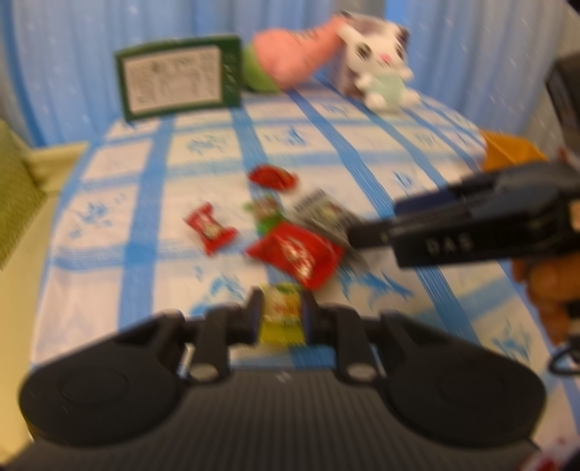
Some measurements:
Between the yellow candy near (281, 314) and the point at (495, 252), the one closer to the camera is the point at (495, 252).
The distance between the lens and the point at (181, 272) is 0.195 meters.
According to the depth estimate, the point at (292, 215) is 0.226 meters from the camera.
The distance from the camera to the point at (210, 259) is 0.207 meters.
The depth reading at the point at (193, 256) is 0.207 meters.
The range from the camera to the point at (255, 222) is 0.234 meters.
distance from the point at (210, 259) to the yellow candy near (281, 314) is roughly 0.094 meters
